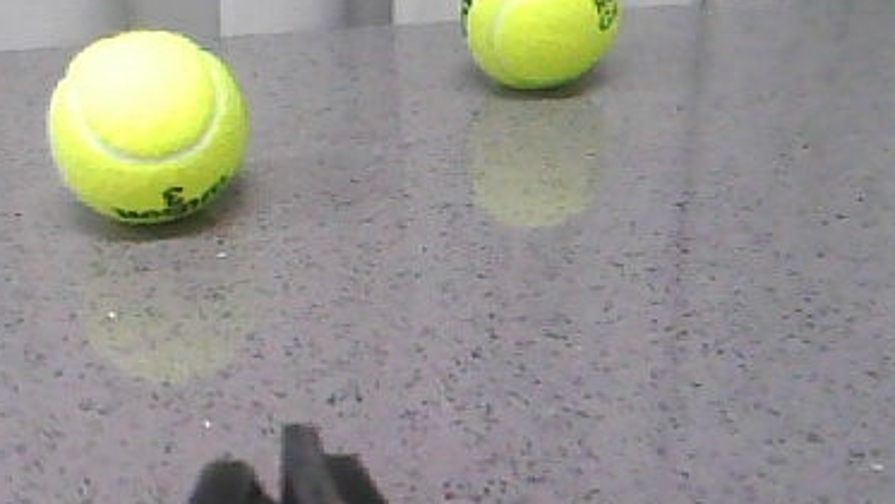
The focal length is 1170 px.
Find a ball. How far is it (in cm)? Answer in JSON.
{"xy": [147, 111], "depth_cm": 37.8}
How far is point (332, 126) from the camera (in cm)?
49.6
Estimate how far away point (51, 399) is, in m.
0.32
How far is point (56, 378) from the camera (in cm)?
32.7
